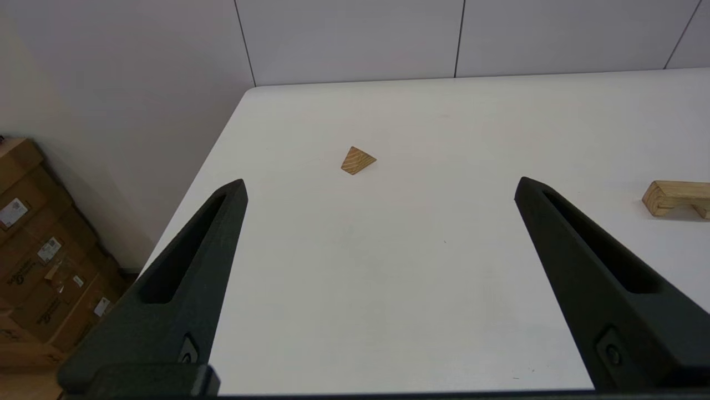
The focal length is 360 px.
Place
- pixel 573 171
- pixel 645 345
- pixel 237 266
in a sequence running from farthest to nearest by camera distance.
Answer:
pixel 573 171, pixel 237 266, pixel 645 345

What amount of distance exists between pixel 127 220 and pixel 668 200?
1.22m

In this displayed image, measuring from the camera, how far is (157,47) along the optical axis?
0.66 m

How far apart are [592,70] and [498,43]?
8.15 inches

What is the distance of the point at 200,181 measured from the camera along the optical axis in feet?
1.59

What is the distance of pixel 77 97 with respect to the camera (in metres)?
0.73

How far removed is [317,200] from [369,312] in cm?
17.0

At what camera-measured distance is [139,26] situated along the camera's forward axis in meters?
0.64

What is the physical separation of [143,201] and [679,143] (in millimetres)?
1103

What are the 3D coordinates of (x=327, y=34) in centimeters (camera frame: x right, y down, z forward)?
(-6.0, -31.2, 65.2)

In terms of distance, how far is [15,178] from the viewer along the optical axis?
829mm

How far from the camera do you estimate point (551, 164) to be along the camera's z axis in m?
0.48

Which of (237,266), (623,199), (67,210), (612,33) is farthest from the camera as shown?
(67,210)

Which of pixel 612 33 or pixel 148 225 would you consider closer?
pixel 612 33

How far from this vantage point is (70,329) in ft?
3.23

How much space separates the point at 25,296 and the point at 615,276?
46.34 inches

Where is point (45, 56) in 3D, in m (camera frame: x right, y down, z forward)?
(-0.596, -0.282, 0.673)

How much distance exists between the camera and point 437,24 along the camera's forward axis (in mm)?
641

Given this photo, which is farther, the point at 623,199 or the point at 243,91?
the point at 243,91

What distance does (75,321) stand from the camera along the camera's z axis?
3.266 ft

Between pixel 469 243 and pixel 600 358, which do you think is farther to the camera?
pixel 469 243

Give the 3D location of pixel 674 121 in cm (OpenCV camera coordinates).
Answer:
(49.5, -13.2, 55.9)

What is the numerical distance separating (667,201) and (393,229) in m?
0.30
